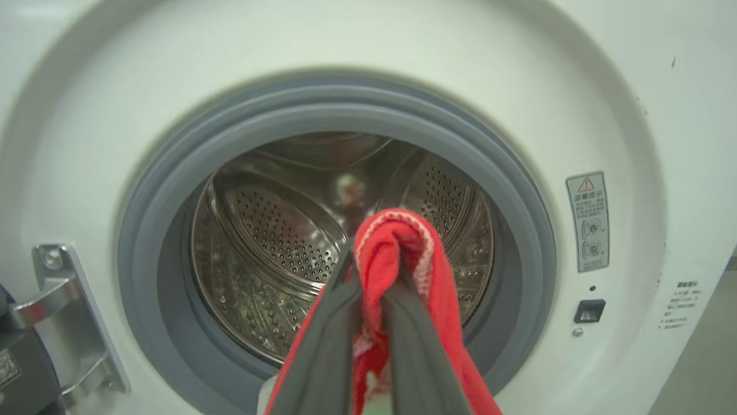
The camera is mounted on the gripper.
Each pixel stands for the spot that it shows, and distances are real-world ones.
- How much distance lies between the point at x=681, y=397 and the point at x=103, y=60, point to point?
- Around 0.506 metres, point to point.
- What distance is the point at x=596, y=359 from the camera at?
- Looks like 0.247 metres.
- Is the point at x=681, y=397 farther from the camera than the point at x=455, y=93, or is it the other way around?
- The more distant is the point at x=681, y=397.
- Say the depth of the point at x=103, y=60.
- 0.159 metres from the camera.
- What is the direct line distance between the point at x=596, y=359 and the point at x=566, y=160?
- Estimated: 0.190 metres.
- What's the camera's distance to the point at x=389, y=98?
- Roughly 0.172 metres.
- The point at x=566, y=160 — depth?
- About 0.187 metres.
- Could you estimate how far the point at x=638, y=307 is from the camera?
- The depth is 0.226 metres.
